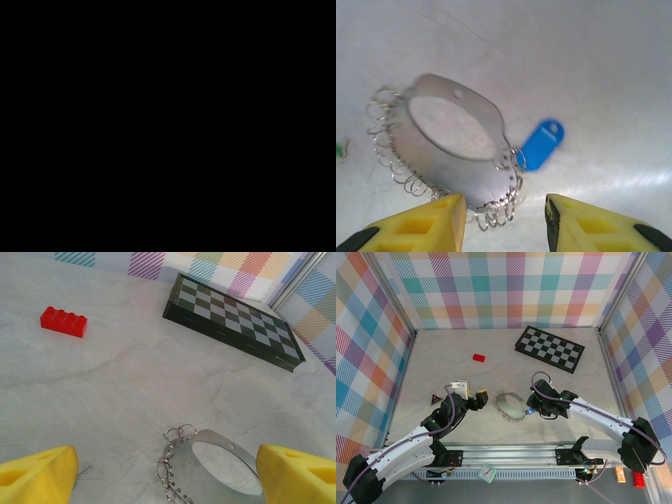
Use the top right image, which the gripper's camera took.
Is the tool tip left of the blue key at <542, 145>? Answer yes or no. Yes.
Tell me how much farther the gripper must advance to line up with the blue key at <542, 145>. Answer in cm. 7.7
